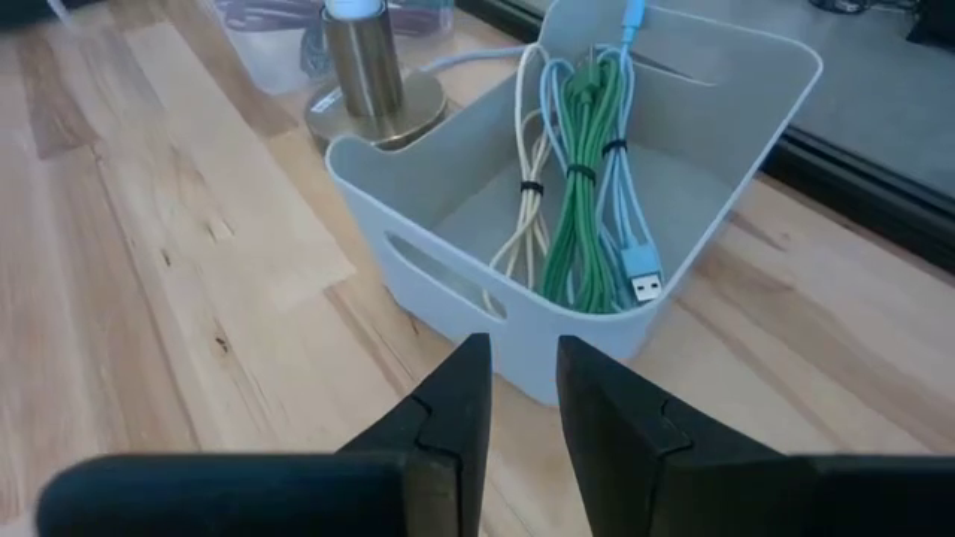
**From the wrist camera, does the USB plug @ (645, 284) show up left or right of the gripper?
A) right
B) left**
A

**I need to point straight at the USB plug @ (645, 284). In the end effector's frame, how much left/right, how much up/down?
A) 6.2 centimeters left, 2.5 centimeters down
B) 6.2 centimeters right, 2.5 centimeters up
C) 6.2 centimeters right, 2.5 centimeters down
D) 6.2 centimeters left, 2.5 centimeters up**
C

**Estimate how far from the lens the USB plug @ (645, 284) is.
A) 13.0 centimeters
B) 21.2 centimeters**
B

